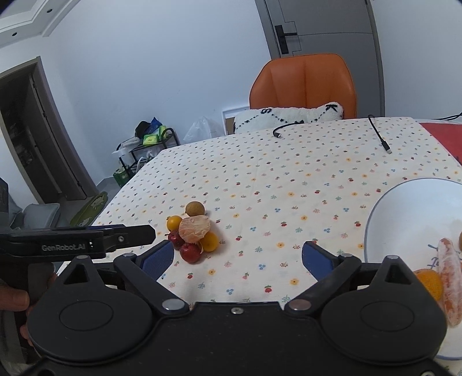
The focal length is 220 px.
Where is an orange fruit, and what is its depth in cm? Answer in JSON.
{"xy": [210, 242], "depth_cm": 23.8}
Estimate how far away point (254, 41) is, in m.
1.34
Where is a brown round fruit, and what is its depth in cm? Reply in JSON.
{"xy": [195, 208], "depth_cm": 29.2}
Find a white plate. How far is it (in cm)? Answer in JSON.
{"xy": [419, 212], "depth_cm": 17.8}
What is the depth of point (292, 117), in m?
0.80
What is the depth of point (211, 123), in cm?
167.7
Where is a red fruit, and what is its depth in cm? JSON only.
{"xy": [190, 252], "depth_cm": 23.3}
